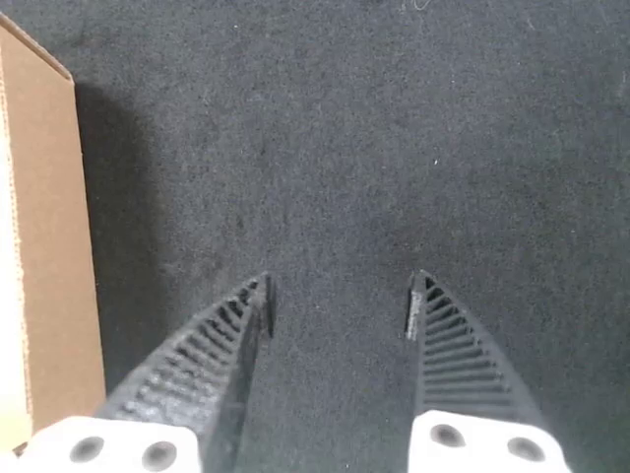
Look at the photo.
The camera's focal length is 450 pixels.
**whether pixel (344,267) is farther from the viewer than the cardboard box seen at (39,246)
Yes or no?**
yes

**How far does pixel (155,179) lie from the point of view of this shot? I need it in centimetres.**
About 19.8 cm.

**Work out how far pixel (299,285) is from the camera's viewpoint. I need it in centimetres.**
It's roughly 18.7 cm from the lens.

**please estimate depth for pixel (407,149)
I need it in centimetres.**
I'd say 19.1 cm.

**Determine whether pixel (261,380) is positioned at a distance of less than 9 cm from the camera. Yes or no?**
no

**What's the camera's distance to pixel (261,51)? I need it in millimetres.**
203 mm.

